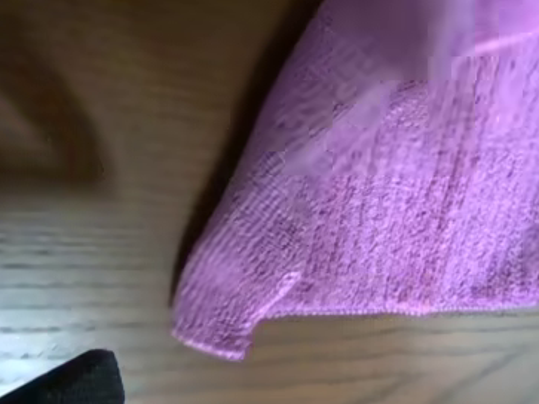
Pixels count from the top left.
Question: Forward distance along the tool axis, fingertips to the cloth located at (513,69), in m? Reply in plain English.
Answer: Looking down the gripper's axis, the fingertips are behind the cloth located at (513,69) by 0.113 m.

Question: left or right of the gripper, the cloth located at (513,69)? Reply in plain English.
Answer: Measured against the claw, the cloth located at (513,69) lies right.

